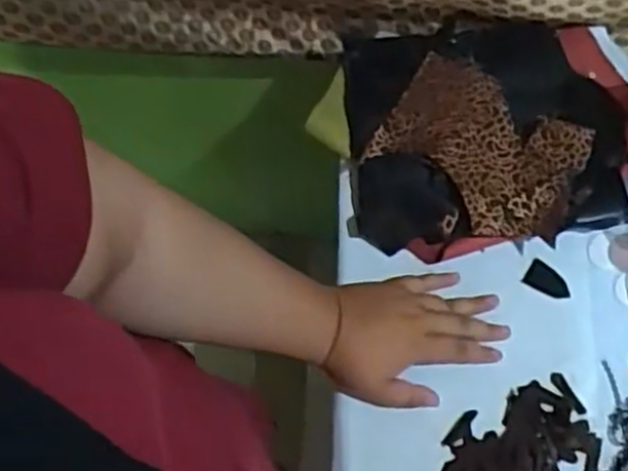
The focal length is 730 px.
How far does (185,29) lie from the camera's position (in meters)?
0.814

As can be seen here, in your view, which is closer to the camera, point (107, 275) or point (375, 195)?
point (107, 275)

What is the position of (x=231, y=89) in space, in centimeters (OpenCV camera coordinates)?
(-10.8, -19.2, 96.6)

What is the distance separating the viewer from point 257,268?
53.9cm

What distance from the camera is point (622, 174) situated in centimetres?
66.4

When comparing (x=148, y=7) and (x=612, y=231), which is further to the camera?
(x=148, y=7)

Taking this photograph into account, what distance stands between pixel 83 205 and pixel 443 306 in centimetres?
34.2

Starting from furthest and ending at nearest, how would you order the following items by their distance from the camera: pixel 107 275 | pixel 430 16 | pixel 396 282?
pixel 430 16 > pixel 396 282 > pixel 107 275

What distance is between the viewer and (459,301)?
63.8 cm

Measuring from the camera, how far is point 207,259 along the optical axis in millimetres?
509

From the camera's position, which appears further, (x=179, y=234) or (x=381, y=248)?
(x=381, y=248)

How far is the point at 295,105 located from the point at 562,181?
1.392ft

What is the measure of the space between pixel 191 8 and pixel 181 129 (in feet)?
0.806

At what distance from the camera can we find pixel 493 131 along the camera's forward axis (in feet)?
2.231

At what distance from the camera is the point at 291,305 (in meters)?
0.556

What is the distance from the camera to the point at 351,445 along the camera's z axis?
626mm

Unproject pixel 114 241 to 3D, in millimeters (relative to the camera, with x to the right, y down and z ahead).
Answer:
(-122, 4, 458)

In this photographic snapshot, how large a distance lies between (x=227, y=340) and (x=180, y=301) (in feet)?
0.233

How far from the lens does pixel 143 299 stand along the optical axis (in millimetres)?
477

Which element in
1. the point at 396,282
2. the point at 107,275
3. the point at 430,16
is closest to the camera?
the point at 107,275

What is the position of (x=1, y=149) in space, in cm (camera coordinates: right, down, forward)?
(-14.3, -4.0, 34.3)

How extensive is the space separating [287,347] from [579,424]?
0.259 metres

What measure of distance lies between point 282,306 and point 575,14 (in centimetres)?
41.4
